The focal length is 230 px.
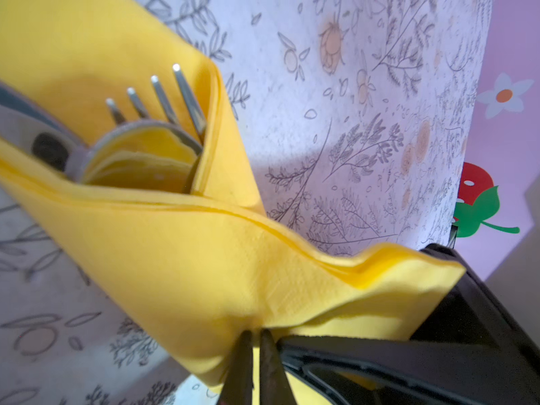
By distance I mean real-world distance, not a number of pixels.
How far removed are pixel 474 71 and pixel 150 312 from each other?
0.46 metres

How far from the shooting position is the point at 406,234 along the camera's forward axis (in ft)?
0.85

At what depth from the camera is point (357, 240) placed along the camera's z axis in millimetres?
174

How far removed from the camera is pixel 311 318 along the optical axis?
9.0cm

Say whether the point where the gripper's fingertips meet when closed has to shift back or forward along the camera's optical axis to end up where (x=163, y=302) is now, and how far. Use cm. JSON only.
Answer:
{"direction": "back", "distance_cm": 2.5}

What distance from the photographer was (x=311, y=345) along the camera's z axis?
0.281 ft

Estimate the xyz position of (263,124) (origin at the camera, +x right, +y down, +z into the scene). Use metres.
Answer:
(-0.003, -0.029, 0.091)

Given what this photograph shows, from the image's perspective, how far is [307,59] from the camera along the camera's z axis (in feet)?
0.34

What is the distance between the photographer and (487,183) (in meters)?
0.46

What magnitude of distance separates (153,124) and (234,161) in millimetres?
26

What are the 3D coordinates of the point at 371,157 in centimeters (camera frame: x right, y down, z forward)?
(7.0, -2.9, 16.4)

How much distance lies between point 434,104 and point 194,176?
26.9 centimetres

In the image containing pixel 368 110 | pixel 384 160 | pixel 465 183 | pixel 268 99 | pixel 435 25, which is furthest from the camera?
pixel 465 183

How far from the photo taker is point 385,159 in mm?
182

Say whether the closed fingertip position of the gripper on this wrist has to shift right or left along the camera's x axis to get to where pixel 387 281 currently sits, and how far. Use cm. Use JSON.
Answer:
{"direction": "right", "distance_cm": 5.3}

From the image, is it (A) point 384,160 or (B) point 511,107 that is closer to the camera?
(A) point 384,160

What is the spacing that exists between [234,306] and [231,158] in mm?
48

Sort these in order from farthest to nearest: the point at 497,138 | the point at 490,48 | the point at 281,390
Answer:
1. the point at 497,138
2. the point at 490,48
3. the point at 281,390

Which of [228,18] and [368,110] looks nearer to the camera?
[228,18]

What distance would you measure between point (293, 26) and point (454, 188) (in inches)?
17.47

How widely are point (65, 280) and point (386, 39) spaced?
0.631ft

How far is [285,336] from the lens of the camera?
0.293 ft

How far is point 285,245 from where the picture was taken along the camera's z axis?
0.253 ft

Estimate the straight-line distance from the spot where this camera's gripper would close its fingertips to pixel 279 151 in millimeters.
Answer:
77

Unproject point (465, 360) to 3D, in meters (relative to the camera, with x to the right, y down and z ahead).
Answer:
(0.069, 0.052, 0.082)

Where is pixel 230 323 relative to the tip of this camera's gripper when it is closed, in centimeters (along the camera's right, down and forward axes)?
(-0.8, -1.4, -1.2)

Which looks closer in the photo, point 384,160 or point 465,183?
point 384,160
